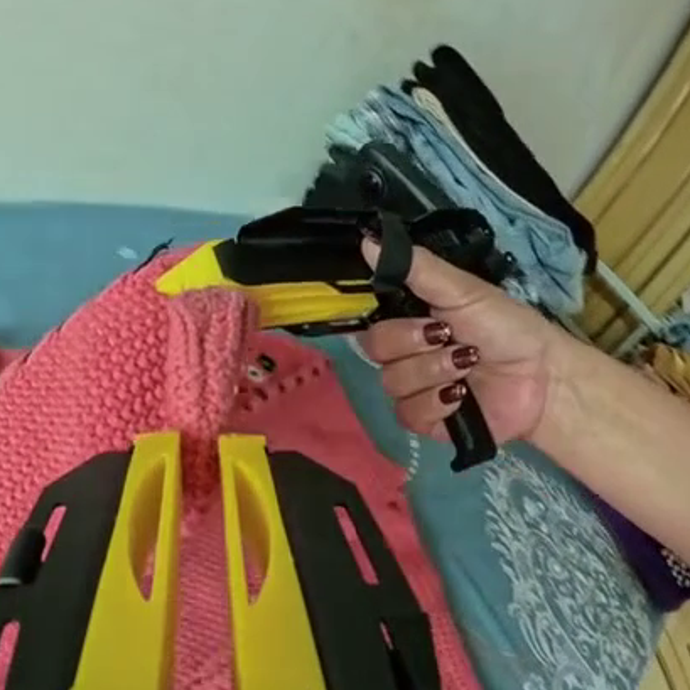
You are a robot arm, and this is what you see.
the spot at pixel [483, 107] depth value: 69.7 centimeters
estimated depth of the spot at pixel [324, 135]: 91.1 centimeters
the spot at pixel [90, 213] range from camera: 65.2 centimeters
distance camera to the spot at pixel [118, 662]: 5.3 centimeters
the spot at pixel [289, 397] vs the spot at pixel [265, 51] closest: the spot at pixel [289, 397]
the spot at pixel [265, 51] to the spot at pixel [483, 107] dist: 34.8 centimeters
